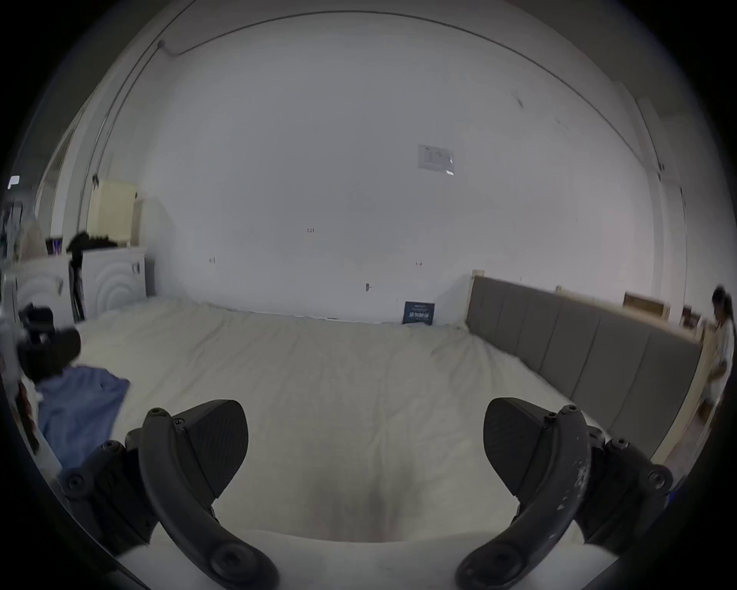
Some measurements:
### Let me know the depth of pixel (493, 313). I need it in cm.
Close to 88.8 centimetres.

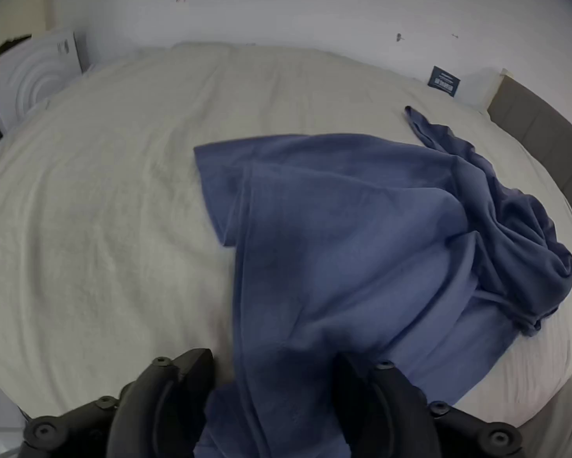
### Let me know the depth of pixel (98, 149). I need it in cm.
Close to 19.8 centimetres.

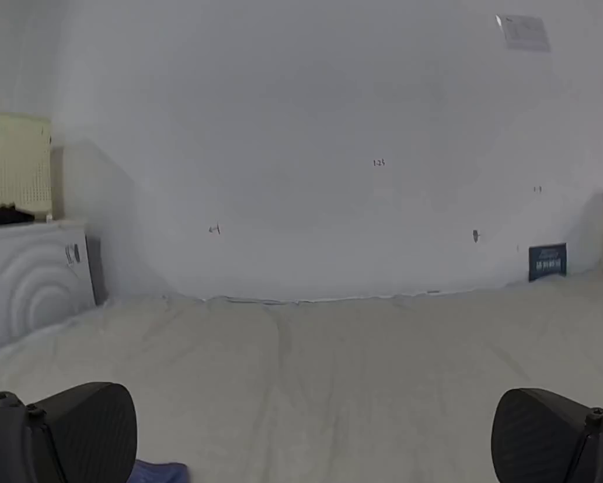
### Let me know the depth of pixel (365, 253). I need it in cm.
Close to 118.2 centimetres.

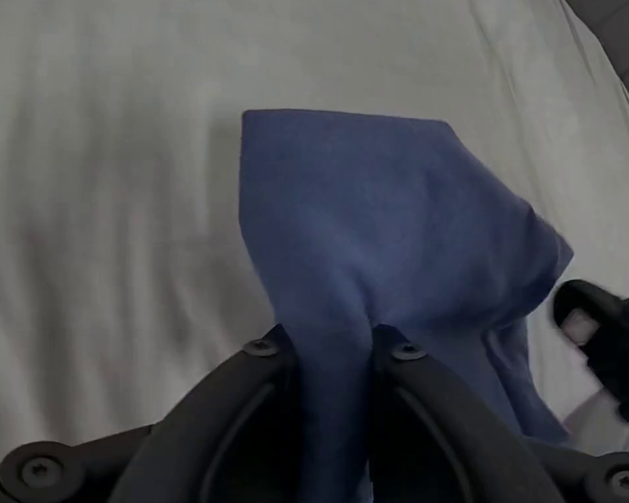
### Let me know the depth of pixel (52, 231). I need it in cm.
Close to 13.6 centimetres.

